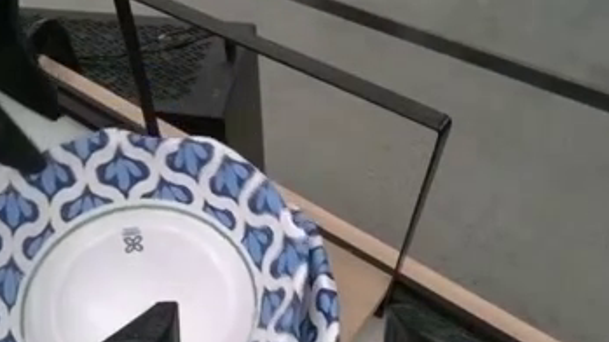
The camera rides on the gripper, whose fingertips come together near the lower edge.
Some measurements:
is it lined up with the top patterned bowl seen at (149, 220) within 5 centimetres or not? no
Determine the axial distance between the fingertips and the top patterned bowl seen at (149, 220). 23.1 centimetres more.
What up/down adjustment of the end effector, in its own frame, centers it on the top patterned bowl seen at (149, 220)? You'd move 6.1 centimetres down.
